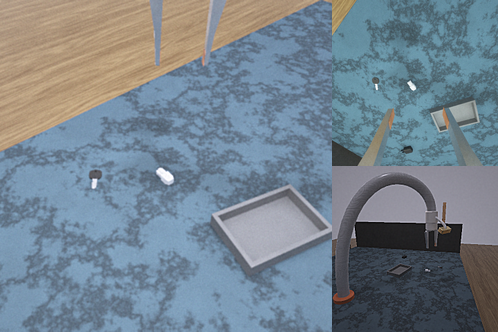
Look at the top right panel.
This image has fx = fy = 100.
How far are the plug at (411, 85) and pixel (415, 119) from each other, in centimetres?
The distance is about 15 cm.

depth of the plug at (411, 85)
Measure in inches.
12 in or so.

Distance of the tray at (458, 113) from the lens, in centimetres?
Estimated at 36 cm.

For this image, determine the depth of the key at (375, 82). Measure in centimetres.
32 cm, roughly.

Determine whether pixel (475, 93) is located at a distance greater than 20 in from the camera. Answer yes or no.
no

